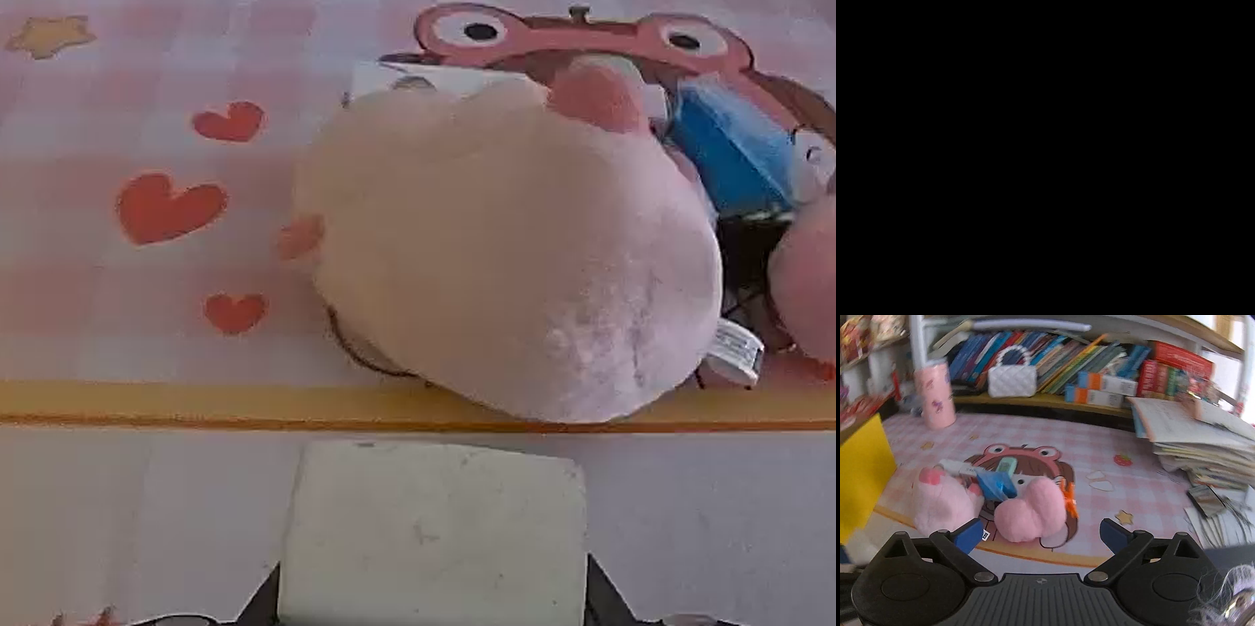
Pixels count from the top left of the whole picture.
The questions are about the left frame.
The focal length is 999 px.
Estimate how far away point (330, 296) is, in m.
0.24
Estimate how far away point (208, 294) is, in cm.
26.9
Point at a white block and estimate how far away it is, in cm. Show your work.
Pixel: (434, 601)
Edge pixels: (278, 591), (583, 613)
Size in the image = √((583 - 278)² + (613 - 591)²) = 306 px
True size ≈ 3.6 cm
Distance = focal length × true size / size in the image = 999 × 3.6 / 306 = 11.8 cm
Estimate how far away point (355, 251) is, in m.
0.23
